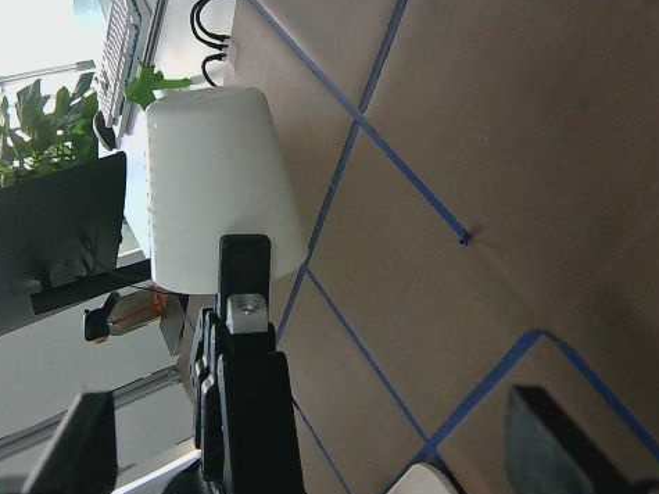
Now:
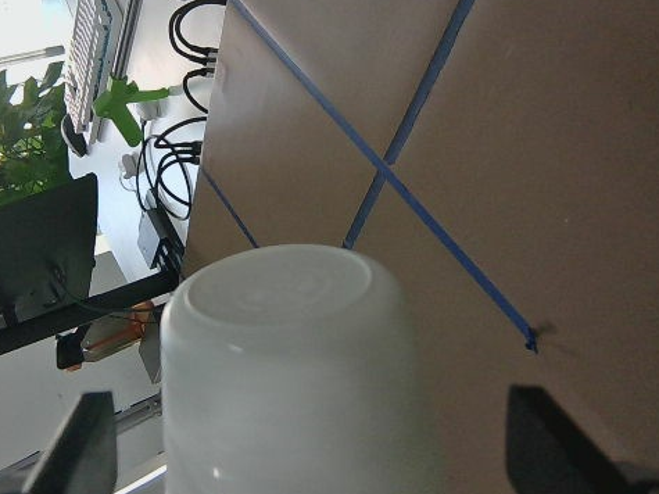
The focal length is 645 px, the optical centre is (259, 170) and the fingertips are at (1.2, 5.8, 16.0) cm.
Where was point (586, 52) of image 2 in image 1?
[491, 7]
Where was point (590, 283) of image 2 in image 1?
[503, 187]
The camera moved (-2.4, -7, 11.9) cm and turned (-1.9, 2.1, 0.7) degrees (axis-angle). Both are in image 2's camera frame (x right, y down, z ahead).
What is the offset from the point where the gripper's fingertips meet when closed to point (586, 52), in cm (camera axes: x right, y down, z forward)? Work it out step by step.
Same point in image 1: (491, 7)
Lens distortion: small
Without the rotation = (491, 7) rotated by (1.9, -2.1, -0.7) degrees = (464, -16)
Disparity in x = 464 − 586 = -122 px
Pixels from centre = 464 − 259 = 205 px
Depth = (focal length × move right − pixels from centre × move ahead) ÷ disparity = (645 × (-2.4) − 205 × 11.9) ÷ (-122) = (-1548 − 2439.5) ÷ (-122) = -3987.5 ÷ (-122) = 32.7 cm
Right of the camera = (x − centre x) × depth ÷ focal length = (586 − 259) × 32.7 ÷ 645 = 16.6 cm
Down from the camera = (y − centre y) × depth ÷ focal length = (52 − 170) × 32.7 ÷ 645 = -6.0 cm
From the fingertips = (right, down, depth) − fingertips = (16.6, -6.0, 32.7) − (1.2, 5.8, 16.0) = (15.4, -11.8, 16.7) cm
Would the fingertips close on that exact spot? no
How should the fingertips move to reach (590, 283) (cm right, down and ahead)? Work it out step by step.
Same point in image 1: (503, 187)
Lens distortion: small
Without the rotation = (503, 187) rotated by (1.9, -2.1, -0.7) degrees = (476, 163)
Disparity in y = 163 − 283 = -120 px
Pixels from centre = 163 − 170 = -7 px
Depth = (focal length × move down − pixels from centre × move ahead) ÷ disparity = (645 × (-7) − (-7) × 11.9) ÷ (-120) = (-4515 − (-83.3)) ÷ (-120) = -4431.7 ÷ (-120) = 36.9 cm
Right of the camera = (x − centre x) × depth ÷ focal length = (590 − 259) × 36.9 ÷ 645 = 18.9 cm
Down from the camera = (y − centre y) × depth ÷ focal length = (283 − 170) × 36.9 ÷ 645 = 6.5 cm
From the fingertips = (right, down, depth) − fingertips = (18.9, 6.5, 36.9) − (1.2, 5.8, 16.0) = (17.7, 0.7, 20.9) cm
Would the fingertips close on that exact spot? no
